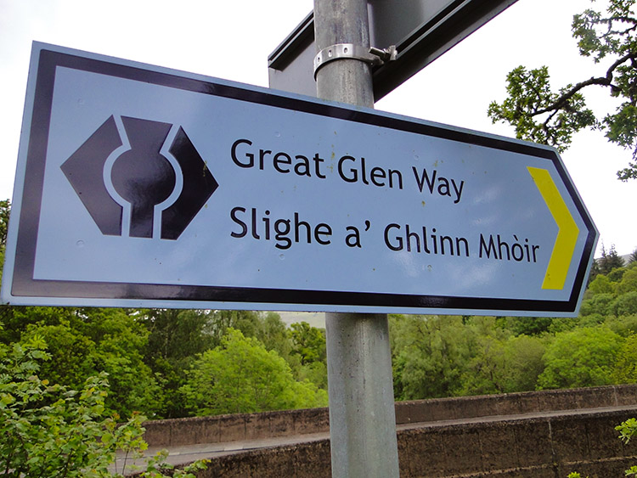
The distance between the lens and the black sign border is 68.4 centimeters.
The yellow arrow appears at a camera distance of 89.3 centimeters.
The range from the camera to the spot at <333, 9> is 78.5 centimeters.
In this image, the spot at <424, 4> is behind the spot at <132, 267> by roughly 16.8 centimeters.
